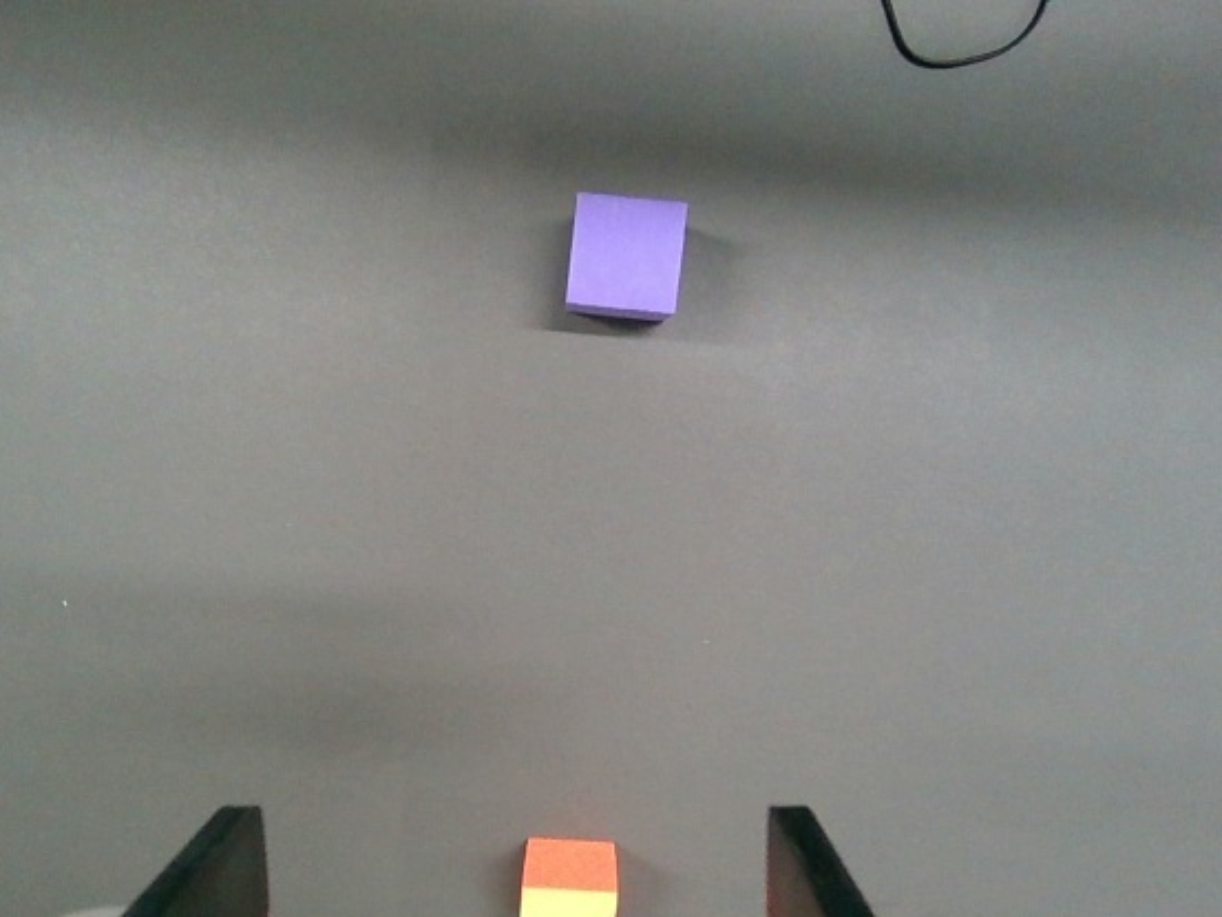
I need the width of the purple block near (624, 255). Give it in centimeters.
6.2 cm.
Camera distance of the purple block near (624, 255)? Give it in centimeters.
47.0 cm.
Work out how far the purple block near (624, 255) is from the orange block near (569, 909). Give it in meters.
0.393 m.
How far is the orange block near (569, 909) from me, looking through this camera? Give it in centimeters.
53.0 cm.
